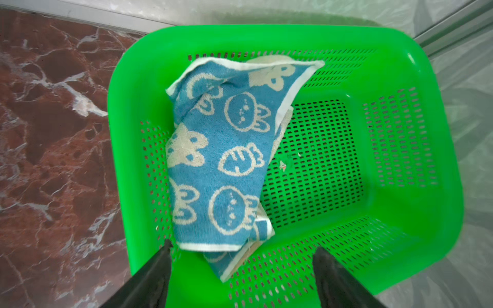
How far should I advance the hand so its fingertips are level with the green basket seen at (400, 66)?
roughly 19.6 centimeters
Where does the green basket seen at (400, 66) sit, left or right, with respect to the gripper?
right
